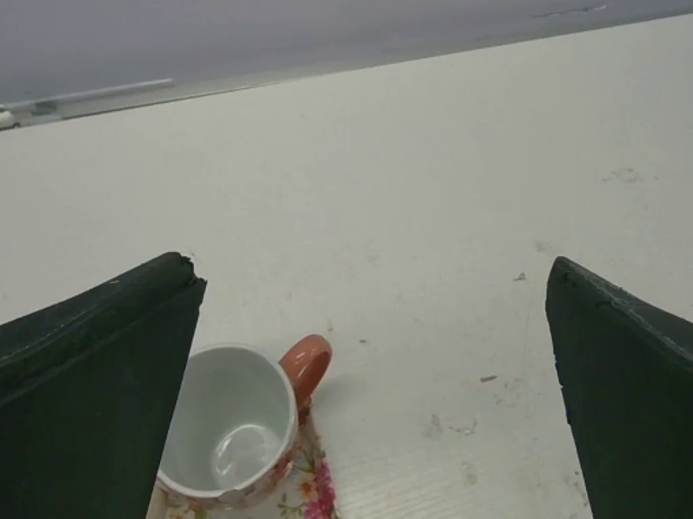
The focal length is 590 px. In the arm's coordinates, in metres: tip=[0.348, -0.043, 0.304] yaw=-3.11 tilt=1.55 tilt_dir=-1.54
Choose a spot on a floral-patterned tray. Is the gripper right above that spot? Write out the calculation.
Floral-patterned tray: pixel (300, 491)
Spot straight below the gripper: (366, 505)
Offset right in the image ≈ -0.043 m
Offset up in the image ≈ 0.007 m
Image right, in the arm's axes = (cos(yaw), sin(yaw)) = (cos(-3.11), sin(-3.11)) = (-1.000, -0.032)
Image up, in the arm's axes = (-sin(yaw), cos(yaw)) = (0.032, -1.000)
Move = offset right * image right + offset up * image up = -0.043 * (-1.000, -0.032) + 0.007 * (0.032, -1.000) = (0.043, -0.006) m
Target = tip + move = (0.348, -0.043) + (0.043, -0.006) = (0.391, -0.049) m
Length of the move = sqrt(0.043^2 + (-0.006)^2) = 0.043 m
Lined up (within 0.02 m)? 0.043 >= 0.02, so no
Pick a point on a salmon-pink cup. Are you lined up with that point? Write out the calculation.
Salmon-pink cup: pixel (244, 393)
Spot straight below the gripper: (366, 505)
Offset right in the image ≈ -0.077 m
Offset up in the image ≈ 0.052 m
Image right, in the arm's axes = (cos(yaw), sin(yaw)) = (cos(-3.11), sin(-3.11)) = (-1.000, -0.032)
Image up, in the arm's axes = (-sin(yaw), cos(yaw)) = (0.032, -1.000)
Move = offset right * image right + offset up * image up = -0.077 * (-1.000, -0.032) + 0.052 * (0.032, -1.000) = (0.079, -0.050) m
Target = tip + move = (0.348, -0.043) + (0.079, -0.050) = (0.427, -0.093) m
Length of the move = sqrt(0.079^2 + (-0.050)^2) = 0.093 m
Lined up (within 0.02 m)? 0.093 >= 0.02, so no
